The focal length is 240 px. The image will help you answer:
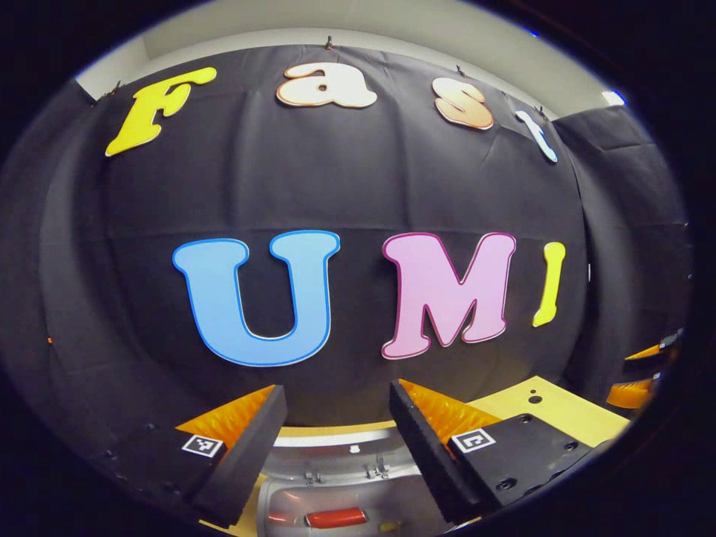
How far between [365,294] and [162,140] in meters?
0.575

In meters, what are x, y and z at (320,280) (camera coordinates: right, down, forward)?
(-0.068, 0.023, 0.423)

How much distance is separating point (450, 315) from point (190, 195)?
0.604 meters

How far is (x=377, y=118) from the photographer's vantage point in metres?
0.400

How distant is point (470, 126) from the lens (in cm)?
44.9

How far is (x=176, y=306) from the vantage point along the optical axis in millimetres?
368

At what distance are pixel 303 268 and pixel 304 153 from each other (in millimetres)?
243

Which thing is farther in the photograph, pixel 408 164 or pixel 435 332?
pixel 435 332

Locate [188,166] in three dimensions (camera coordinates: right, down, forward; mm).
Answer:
(-316, -227, 329)

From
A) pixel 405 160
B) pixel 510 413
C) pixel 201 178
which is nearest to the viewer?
pixel 201 178

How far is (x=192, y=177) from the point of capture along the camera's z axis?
33.6 cm

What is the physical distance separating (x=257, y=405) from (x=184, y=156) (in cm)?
49.0

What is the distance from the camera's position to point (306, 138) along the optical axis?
377mm

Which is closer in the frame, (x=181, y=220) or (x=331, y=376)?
(x=181, y=220)

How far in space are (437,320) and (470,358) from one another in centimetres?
20.3

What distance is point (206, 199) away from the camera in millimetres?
352

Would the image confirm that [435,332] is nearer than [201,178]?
No

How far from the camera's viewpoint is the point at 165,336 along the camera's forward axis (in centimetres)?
37.1

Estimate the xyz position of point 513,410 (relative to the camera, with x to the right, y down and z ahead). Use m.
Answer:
(0.518, 0.502, 0.506)

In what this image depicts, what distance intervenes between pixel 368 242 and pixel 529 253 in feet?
1.527

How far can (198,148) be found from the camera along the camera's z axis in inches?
12.86

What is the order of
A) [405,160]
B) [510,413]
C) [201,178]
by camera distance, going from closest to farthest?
[201,178]
[405,160]
[510,413]

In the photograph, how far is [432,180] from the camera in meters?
0.445
